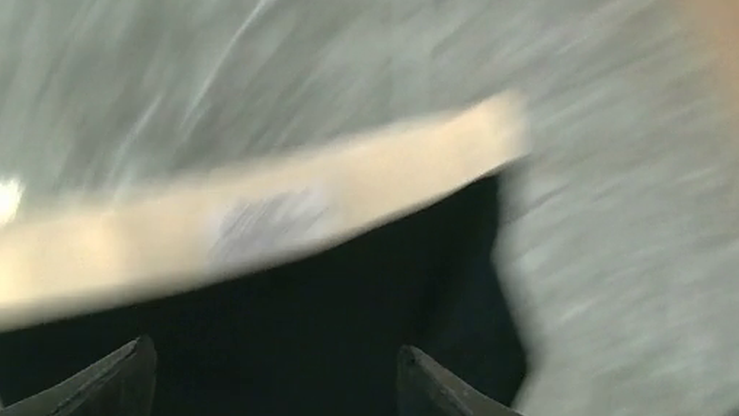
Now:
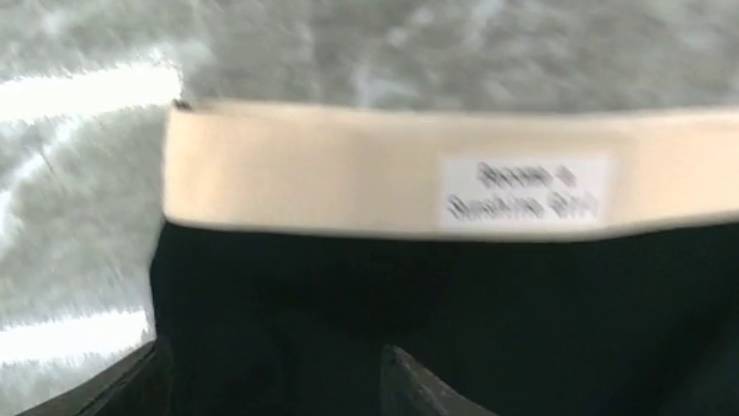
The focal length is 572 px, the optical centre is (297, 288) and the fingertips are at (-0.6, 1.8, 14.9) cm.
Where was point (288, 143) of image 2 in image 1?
[64, 233]
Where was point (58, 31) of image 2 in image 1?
out of view
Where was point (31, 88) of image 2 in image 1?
out of view
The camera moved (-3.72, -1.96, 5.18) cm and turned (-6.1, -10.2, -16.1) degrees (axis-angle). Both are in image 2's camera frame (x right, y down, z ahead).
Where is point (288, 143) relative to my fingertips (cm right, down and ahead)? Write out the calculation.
Same point in image 1: (64, 233)
Lens distortion: small
With the camera's turn undone = (64, 233) rotated by (6.1, 10.2, 16.1) degrees = (203, 129)
Shift in x = 203 - 288 = -85 px
Pixels from centre = 203 - 297 = -94 px
Depth = (focal length × move right - pixels from centre × move ahead) / shift = (572 × (-3.72) - (-94) × 5.18) / (-85) = (-2127.84 - (-486.92)) / (-85) = -1640.92 / (-85) = 19.3 cm
Right of the camera = (x - centre x) × depth / focal length = (288 - 297) × 19.3 / 572 = -0.3 cm
Down from the camera = (y - centre y) × depth / focal length = (143 - 288) × 19.3 / 572 = -4.9 cm
From the fingertips = (right, down, depth) - fingertips = (-0.3, -4.9, 19.3) - (-0.6, 1.8, 14.9) = (0.3, -6.7, 4.4) cm
Is that point where the fingertips would close? no
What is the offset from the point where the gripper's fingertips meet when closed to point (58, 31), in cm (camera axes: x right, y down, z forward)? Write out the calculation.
Same point in image 1: out of view, so can't triangulate
Depth by eye ≈ 18.3 cm
Right of the camera ≈ -7.7 cm
Down from the camera ≈ -8.4 cm
From the fingertips = (right, down, depth) - fingertips = (-7.7, -8.4, 18.3) - (-0.6, 1.8, 14.9) = (-7.1, -10.2, 3.4) cm
Is that point where the fingertips would close? no
